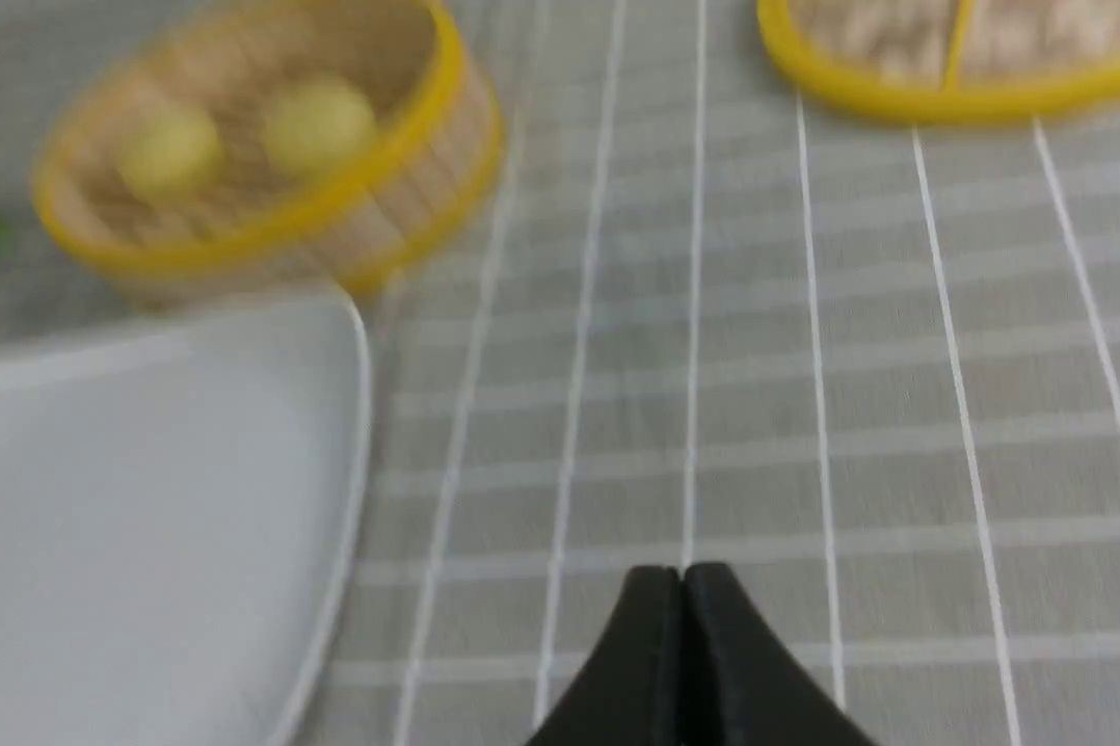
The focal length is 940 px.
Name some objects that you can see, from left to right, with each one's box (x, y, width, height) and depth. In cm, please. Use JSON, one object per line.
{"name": "round wicker basket", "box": [33, 0, 470, 305], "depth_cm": 44.1}
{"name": "pale yellow fruit", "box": [115, 104, 108, 99], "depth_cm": 47.5}
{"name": "pale yellow fruit", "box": [263, 75, 113, 102], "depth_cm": 46.4}

